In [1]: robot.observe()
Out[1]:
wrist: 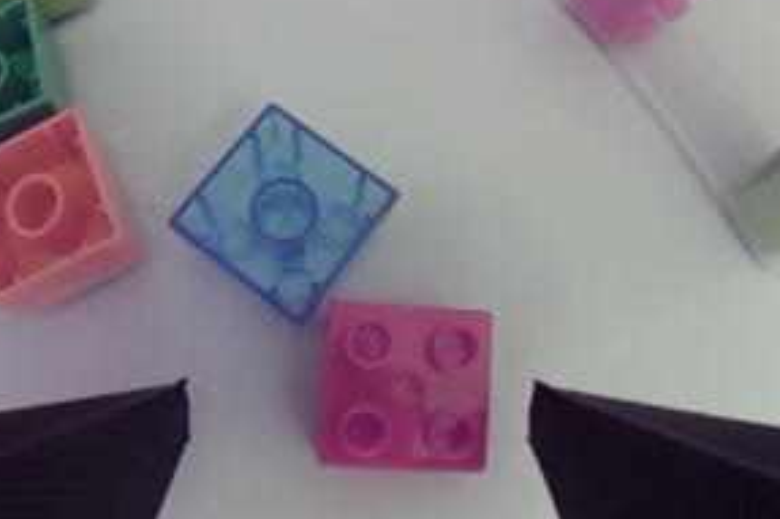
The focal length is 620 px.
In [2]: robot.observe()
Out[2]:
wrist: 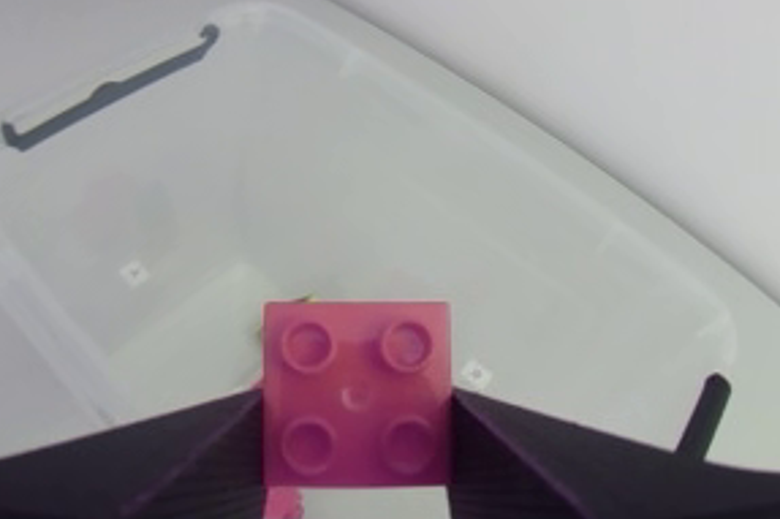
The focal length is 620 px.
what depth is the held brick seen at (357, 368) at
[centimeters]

9.7

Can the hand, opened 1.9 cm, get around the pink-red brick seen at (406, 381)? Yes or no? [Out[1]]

No.

